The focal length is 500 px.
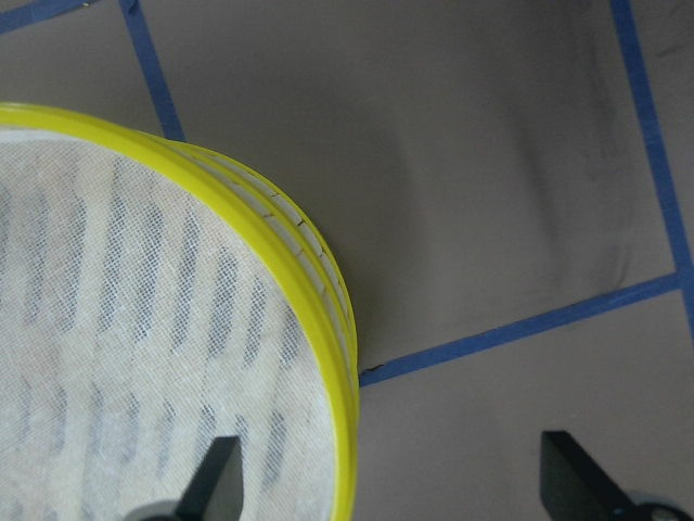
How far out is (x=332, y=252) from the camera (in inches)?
10.69

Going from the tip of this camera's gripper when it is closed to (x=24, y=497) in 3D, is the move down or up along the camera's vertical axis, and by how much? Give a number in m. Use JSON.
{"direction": "down", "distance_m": 0.036}

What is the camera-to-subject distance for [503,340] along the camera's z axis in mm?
278

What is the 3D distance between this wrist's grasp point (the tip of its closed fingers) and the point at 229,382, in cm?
6.3

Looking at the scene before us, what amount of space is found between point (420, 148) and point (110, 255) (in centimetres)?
15.9

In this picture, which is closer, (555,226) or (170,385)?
(170,385)

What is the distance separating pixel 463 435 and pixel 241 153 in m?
0.199

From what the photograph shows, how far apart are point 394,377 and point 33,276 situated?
0.181m

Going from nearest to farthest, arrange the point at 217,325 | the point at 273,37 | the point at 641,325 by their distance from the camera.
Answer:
the point at 217,325, the point at 273,37, the point at 641,325

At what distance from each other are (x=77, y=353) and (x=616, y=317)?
10.45 inches

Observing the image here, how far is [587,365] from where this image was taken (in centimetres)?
28.0

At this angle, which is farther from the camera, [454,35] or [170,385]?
[454,35]

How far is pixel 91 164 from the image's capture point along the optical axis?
17.8cm

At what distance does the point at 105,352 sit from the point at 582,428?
25.2 cm

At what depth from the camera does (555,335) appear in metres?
0.278

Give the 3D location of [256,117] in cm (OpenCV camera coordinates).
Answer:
(-5.1, -7.3, 26.2)

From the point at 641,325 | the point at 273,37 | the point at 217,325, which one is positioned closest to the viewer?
the point at 217,325

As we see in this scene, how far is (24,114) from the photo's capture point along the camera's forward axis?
15.0cm

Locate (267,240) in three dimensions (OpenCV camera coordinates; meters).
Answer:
(-0.026, -0.005, 0.152)

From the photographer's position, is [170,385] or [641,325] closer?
[170,385]

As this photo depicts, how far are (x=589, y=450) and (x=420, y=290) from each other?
0.136 metres

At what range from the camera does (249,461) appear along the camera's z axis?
0.611 ft

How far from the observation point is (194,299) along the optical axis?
183 mm

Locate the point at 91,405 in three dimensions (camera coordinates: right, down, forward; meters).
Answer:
(-0.101, 0.057, 0.193)

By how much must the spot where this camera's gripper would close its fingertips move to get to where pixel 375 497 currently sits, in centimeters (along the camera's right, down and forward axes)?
(0.2, 7.9, 13.0)

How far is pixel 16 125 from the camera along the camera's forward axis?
6.05 inches

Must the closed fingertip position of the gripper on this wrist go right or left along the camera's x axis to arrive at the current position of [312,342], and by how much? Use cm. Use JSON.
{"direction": "left", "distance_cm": 2.3}
